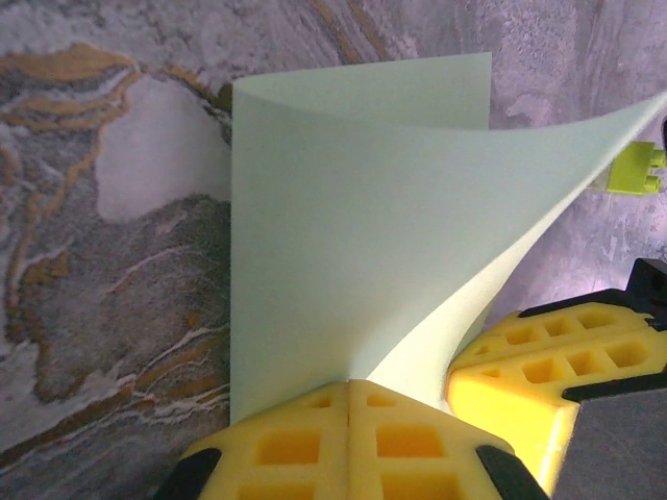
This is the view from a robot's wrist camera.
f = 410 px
The distance separating the paper near (344,230) from the fingertips is four centimetres.
Lining my fingers up with the lime-green brick near (638,170) takes a sideways move of eighteen centimetres to the right.
The forward distance from the fingertips along the gripper's axis to the lime-green brick near (638,170) is eighteen centimetres.
According to the wrist camera, the lime-green brick near (638,170) sits relative to the claw's center line at one centimetre up.
